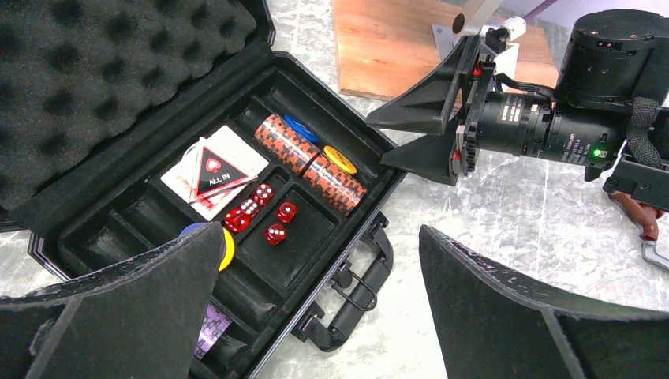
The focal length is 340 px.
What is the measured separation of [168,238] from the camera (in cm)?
33.1

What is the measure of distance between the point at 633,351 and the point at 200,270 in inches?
4.69

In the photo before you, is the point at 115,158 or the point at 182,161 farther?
the point at 182,161

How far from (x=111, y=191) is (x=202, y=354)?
0.166 m

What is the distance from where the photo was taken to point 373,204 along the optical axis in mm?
382

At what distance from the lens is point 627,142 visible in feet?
0.839

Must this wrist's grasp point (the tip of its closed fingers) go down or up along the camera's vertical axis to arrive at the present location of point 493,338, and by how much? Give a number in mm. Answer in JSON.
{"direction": "down", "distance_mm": 17}

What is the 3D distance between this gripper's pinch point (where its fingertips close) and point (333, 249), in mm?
205

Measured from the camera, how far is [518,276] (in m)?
0.089

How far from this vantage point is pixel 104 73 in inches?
11.39

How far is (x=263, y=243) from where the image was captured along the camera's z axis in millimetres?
362

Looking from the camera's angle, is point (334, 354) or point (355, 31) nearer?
point (334, 354)

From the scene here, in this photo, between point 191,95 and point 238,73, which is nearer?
point 191,95

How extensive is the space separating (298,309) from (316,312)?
2.0cm

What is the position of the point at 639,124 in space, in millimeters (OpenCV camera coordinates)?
(226, -50, 249)

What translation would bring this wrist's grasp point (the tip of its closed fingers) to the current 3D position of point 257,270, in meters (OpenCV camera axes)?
(-0.069, 0.061, 0.188)

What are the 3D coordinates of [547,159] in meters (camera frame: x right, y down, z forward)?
(0.194, -0.029, 0.307)

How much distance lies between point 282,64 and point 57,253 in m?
0.295

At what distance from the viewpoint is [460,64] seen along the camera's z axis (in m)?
0.299

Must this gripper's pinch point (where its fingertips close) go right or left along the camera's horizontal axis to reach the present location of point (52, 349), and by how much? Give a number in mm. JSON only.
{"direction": "left", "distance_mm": 44}

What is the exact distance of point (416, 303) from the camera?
40.1cm

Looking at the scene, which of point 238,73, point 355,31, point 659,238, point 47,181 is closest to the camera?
point 47,181

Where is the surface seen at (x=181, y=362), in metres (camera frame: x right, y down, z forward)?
(-0.050, 0.056, 0.110)

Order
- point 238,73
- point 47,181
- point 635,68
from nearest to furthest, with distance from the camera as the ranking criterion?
1. point 635,68
2. point 47,181
3. point 238,73

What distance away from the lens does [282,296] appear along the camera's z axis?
1.093 feet

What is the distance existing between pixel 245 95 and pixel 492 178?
37.1 cm

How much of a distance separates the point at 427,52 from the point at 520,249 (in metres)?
0.331
